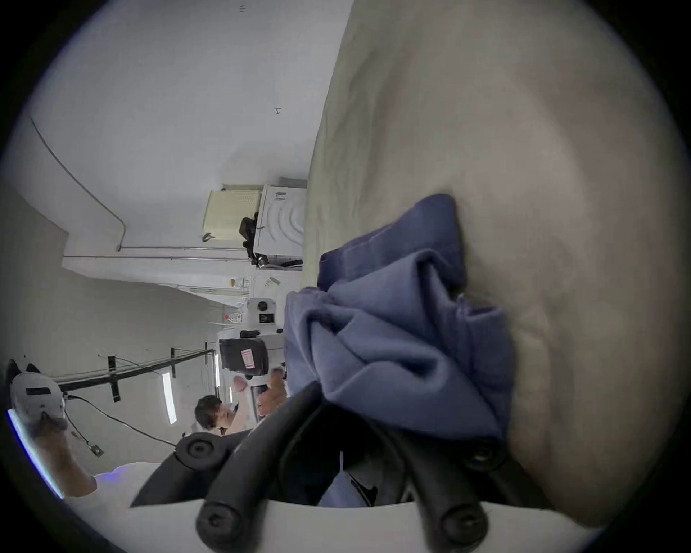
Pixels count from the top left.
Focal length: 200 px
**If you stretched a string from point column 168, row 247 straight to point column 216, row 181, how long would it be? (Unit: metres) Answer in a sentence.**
Point column 216, row 181 lies at a distance from point column 168, row 247 of about 1.19 metres.

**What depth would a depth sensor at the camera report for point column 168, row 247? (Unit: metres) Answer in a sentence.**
The z-distance from the camera to point column 168, row 247 is 1.82 metres.

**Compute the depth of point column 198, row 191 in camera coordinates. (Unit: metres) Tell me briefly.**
The depth of point column 198, row 191 is 1.47 metres.

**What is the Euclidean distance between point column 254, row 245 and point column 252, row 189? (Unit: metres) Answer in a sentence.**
As the crow flies, point column 254, row 245 to point column 252, row 189 is 0.69 metres.

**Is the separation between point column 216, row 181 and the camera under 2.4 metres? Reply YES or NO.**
YES

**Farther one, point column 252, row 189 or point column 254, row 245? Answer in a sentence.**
When point column 252, row 189 and point column 254, row 245 are compared by camera distance, the farther is point column 252, row 189.

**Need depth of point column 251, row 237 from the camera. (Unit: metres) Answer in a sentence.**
The distance between the lens and point column 251, row 237 is 1.30 metres.

